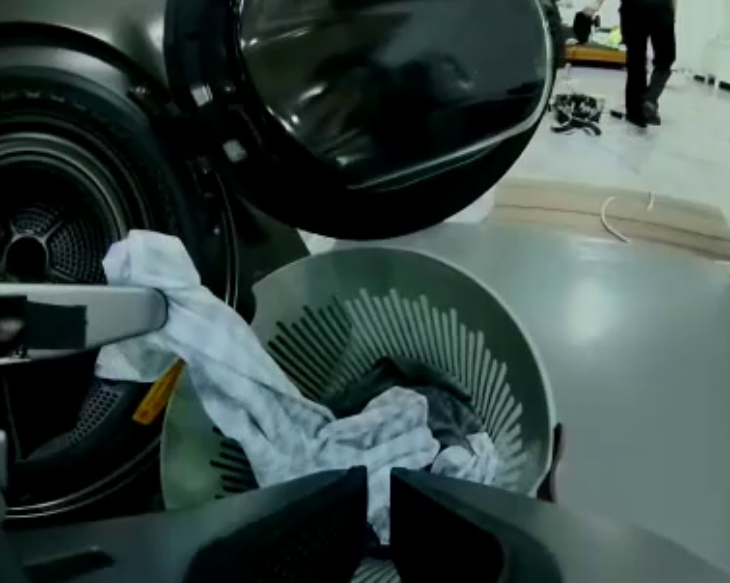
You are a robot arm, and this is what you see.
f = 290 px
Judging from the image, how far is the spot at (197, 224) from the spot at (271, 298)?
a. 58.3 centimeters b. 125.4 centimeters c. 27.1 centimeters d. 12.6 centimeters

d.

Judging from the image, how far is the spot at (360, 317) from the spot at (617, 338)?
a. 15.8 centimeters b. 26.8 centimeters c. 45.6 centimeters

c.

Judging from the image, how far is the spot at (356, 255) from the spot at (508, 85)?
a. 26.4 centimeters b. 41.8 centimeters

a.

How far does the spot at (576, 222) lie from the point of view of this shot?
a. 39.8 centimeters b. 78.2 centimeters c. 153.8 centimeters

b.

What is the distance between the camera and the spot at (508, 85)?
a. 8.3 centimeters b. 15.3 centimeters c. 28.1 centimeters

c.

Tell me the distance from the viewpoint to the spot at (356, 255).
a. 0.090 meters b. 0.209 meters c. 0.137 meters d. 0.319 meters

d.

